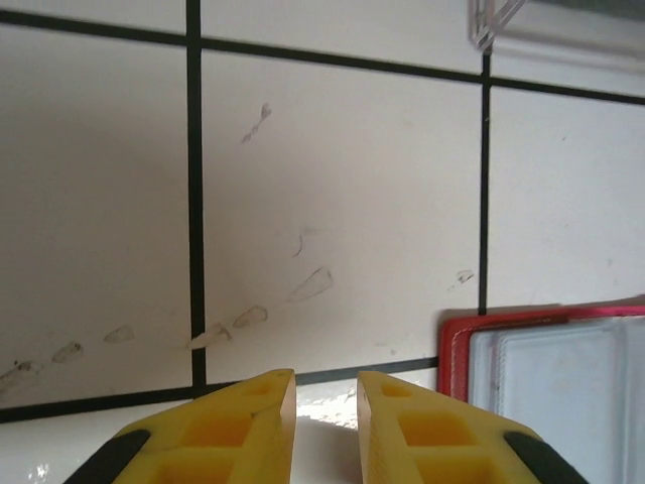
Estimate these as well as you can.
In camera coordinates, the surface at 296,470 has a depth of 12.6 centimetres.
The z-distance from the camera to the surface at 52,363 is 10.4 centimetres.
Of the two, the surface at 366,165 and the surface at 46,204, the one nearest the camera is the surface at 46,204.
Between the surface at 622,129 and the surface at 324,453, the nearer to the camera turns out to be the surface at 324,453.
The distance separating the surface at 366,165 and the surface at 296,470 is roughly 10.0 centimetres.
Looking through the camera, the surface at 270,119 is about 11.9 centimetres away.
